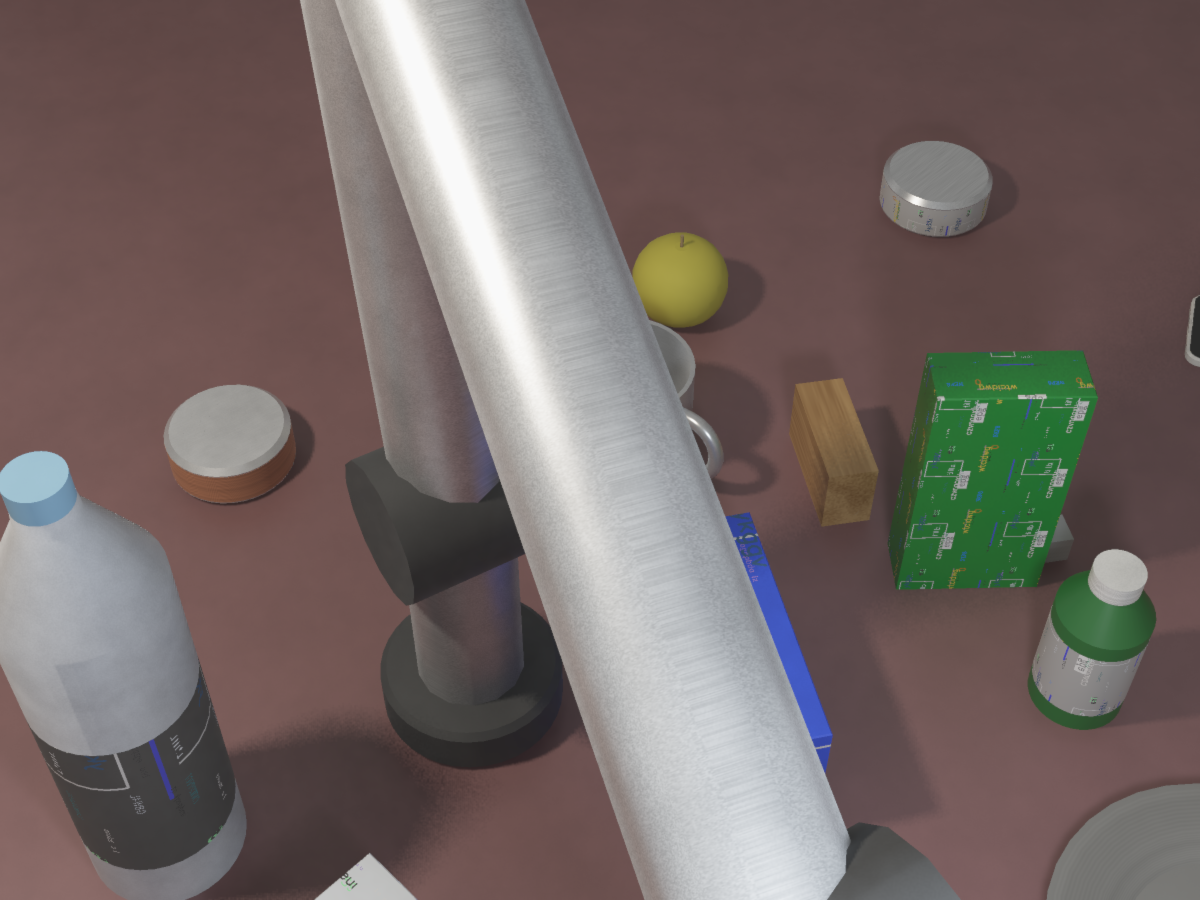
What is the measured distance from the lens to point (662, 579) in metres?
0.488

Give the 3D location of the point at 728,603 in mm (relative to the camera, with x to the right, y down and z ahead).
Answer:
(38, 46, 492)

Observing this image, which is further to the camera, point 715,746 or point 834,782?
point 834,782

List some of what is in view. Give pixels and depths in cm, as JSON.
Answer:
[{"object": "bottle", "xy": [113, 688], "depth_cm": 77.4}]

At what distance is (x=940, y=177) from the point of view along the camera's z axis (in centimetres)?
129.9

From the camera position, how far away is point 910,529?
40.36 inches

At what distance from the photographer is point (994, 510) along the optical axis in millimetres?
1014

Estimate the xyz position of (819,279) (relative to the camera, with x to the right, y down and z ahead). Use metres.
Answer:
(0.168, -0.130, 1.271)

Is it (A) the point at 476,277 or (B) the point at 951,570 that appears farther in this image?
(B) the point at 951,570

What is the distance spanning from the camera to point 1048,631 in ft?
3.196

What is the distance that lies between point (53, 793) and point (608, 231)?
1.967 feet

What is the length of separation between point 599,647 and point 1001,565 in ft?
2.036

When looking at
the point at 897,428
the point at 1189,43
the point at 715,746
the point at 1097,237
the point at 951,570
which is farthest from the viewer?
the point at 1189,43

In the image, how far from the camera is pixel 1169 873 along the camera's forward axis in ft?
3.061

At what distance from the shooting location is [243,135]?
54.70 inches

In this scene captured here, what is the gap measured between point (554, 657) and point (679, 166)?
0.522 meters

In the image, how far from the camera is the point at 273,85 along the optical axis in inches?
56.56

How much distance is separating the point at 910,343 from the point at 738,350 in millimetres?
127
